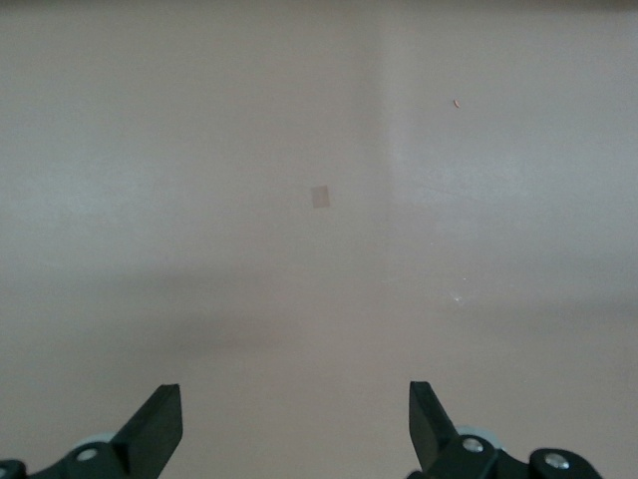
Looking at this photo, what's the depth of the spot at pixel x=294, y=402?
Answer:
About 56.8cm.
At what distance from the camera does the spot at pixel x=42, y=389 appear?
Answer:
The spot at pixel x=42, y=389 sits about 56.1cm away.
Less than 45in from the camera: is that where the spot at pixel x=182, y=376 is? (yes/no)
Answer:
yes
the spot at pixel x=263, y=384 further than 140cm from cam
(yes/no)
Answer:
no
